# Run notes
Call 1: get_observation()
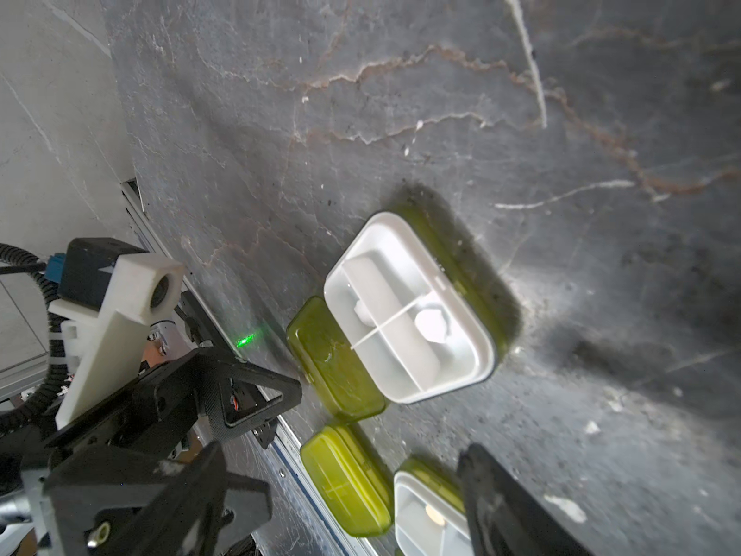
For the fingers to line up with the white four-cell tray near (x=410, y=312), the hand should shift 2.3cm right.
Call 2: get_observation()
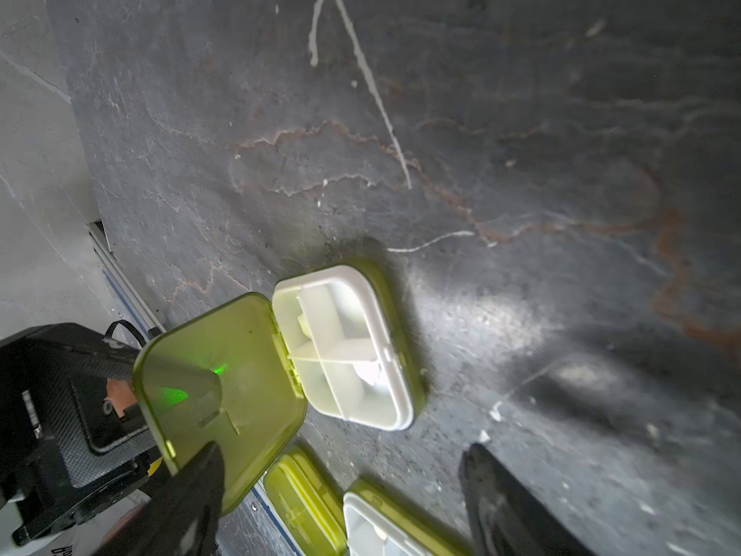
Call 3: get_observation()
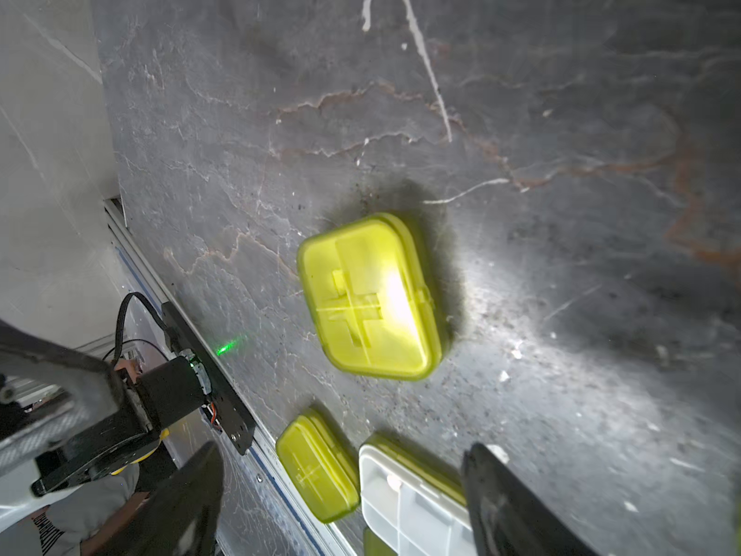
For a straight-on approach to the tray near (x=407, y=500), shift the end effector 3.1cm right and 8.9cm down.
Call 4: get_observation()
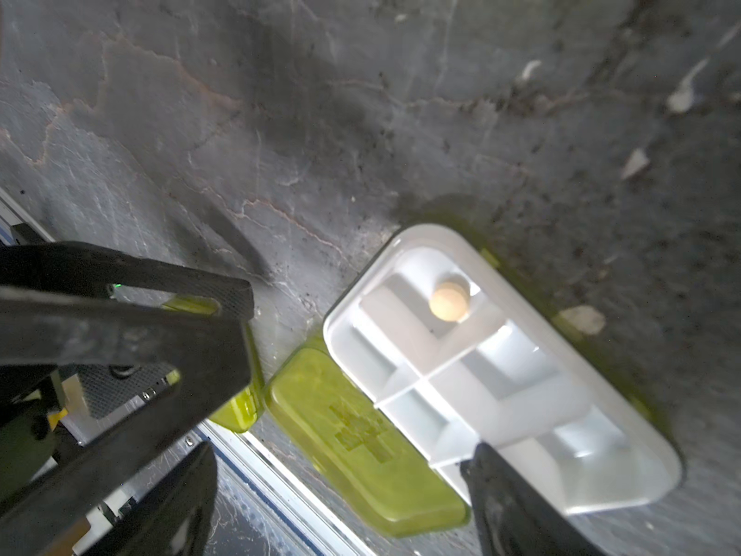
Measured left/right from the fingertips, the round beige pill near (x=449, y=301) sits 3.0cm right.
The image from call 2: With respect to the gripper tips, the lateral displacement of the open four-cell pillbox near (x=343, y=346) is 0.3cm left.
